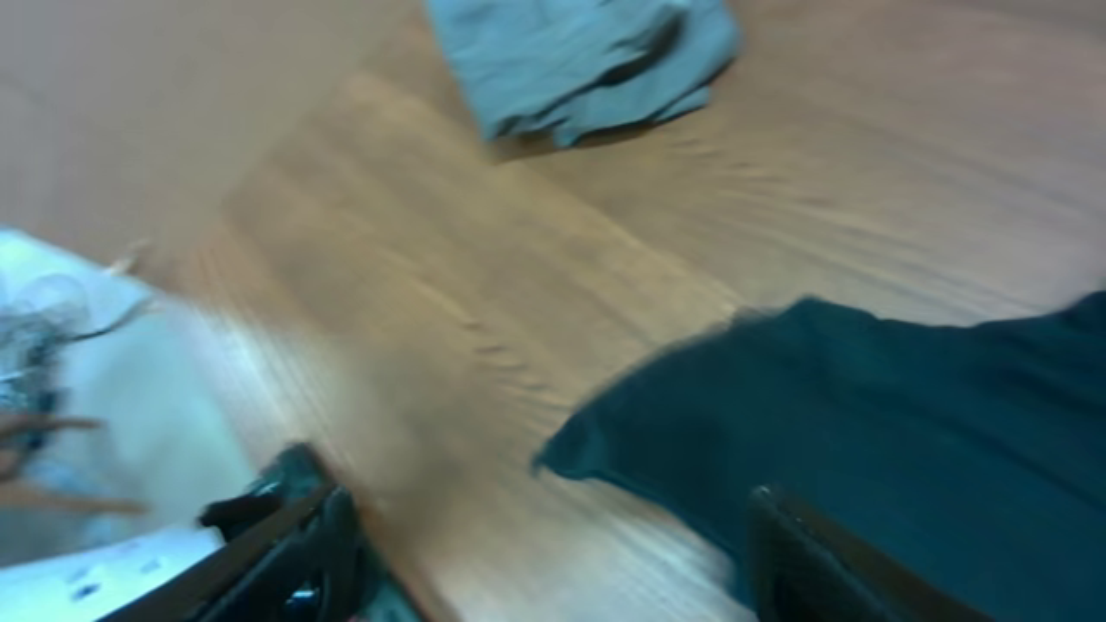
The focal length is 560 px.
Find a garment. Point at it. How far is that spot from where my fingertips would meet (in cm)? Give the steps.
Where the fingertips would meet: pixel (546, 514), depth ≈ 9.5 cm
Garment: pixel (574, 68), depth ≈ 53.4 cm
Ahead = object depth - fingertip depth = 53.4 - 9.5 = 43.9 cm
Right of the fingertips ≈ 2.5 cm
Down from the fingertips ≈ -26.4 cm
Straight-line distance = sqrt(ahead^2 + right^2 + down^2) = sqrt(43.9^2 + 2.5^2 + (-26.4)^2) = 51.3 cm
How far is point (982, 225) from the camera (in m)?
0.436
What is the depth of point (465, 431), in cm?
51.3
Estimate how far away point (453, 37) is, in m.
0.566
